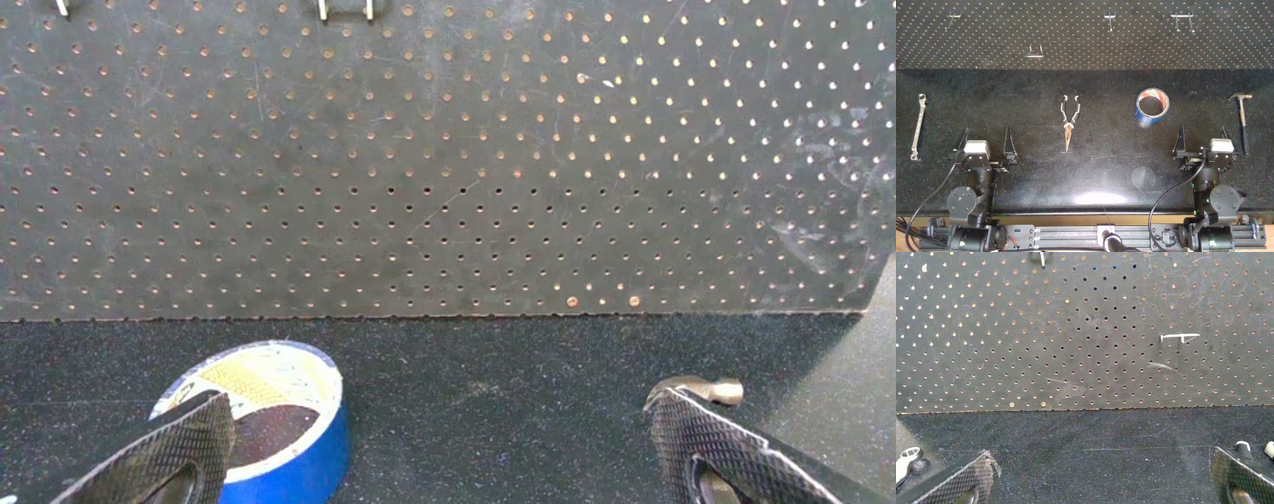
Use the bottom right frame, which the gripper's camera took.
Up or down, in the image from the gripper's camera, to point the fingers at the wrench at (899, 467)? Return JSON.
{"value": "down"}
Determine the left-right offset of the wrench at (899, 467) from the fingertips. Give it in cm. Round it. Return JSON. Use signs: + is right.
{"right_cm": -26}
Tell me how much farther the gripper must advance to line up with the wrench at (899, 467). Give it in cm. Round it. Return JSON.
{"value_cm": 12}
